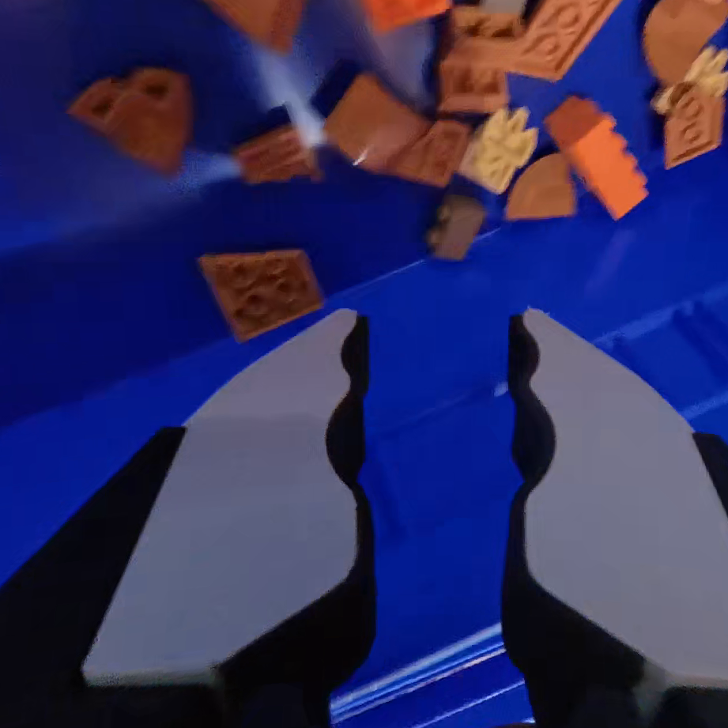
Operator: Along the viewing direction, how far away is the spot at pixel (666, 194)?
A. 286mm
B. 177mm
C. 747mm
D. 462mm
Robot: B. 177mm
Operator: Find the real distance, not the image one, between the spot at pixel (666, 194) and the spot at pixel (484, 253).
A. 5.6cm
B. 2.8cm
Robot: A. 5.6cm
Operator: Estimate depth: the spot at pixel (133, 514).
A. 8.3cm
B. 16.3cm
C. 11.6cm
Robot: A. 8.3cm
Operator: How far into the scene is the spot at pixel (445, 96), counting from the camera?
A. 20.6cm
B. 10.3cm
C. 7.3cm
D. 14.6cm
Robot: D. 14.6cm
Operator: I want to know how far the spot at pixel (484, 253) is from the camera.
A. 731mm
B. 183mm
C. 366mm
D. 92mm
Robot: B. 183mm
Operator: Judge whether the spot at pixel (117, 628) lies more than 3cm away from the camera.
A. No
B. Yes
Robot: B. Yes
